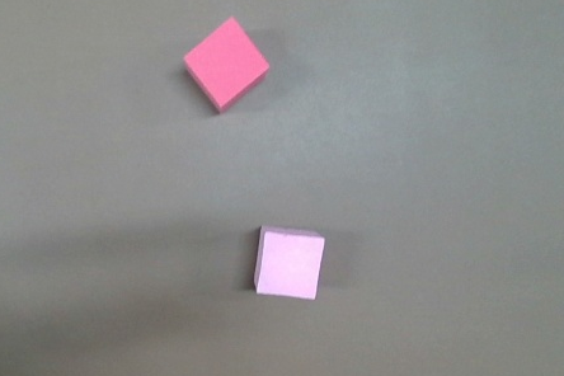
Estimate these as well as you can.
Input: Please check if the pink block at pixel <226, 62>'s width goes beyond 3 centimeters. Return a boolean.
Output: True
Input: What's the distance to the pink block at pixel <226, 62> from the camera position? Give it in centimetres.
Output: 46.2 centimeters
